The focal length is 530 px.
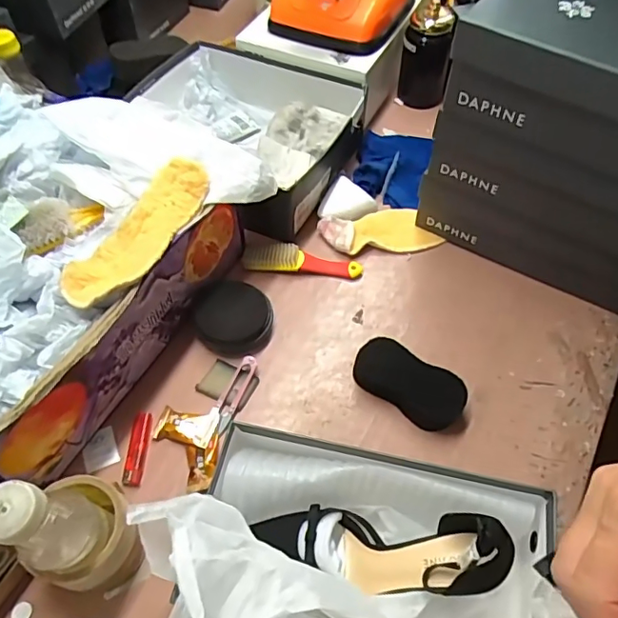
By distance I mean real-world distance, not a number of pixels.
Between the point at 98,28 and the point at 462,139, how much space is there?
67.3 centimetres

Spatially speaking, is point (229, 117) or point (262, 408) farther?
point (229, 117)

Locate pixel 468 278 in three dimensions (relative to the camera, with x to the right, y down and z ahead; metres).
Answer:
(0.213, -0.040, 0.703)

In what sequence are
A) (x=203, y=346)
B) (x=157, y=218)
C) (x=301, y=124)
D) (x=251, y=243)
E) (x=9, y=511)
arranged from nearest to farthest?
(x=9, y=511) < (x=157, y=218) < (x=203, y=346) < (x=251, y=243) < (x=301, y=124)

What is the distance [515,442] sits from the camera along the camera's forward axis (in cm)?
57.3

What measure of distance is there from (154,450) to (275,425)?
0.434 feet

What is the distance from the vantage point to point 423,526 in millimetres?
492

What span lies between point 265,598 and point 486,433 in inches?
12.99

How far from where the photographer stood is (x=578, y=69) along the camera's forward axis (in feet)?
1.537

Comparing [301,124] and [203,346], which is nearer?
[203,346]

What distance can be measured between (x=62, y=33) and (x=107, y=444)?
0.628 metres

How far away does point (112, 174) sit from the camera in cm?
58.7

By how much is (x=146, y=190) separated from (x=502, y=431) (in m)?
0.467

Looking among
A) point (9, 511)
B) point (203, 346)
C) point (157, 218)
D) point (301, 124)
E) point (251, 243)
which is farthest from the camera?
point (301, 124)

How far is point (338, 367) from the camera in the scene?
0.630 metres

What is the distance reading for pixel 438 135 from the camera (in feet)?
1.992

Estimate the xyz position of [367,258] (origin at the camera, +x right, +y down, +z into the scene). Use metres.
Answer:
(0.079, -0.068, 0.718)

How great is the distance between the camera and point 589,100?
0.478 meters

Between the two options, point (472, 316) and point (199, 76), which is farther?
point (199, 76)

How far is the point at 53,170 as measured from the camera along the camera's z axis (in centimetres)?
58.2

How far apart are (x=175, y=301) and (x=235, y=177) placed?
15.4 centimetres

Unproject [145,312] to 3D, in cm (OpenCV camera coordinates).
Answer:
(-17.3, 0.4, 56.3)

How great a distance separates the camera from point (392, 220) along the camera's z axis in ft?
2.447
